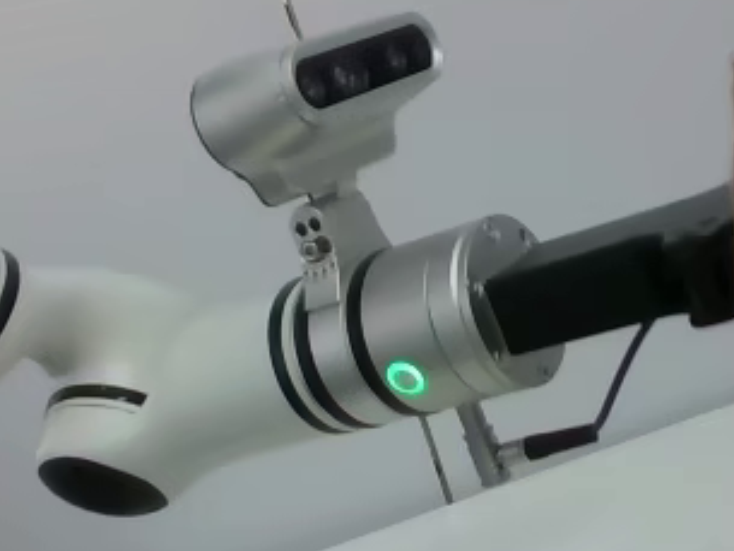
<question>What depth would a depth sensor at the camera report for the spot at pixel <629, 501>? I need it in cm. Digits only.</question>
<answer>73.9</answer>
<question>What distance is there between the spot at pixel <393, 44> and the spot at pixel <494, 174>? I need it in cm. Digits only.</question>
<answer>35.6</answer>
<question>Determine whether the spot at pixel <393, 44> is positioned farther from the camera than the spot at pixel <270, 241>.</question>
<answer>No</answer>
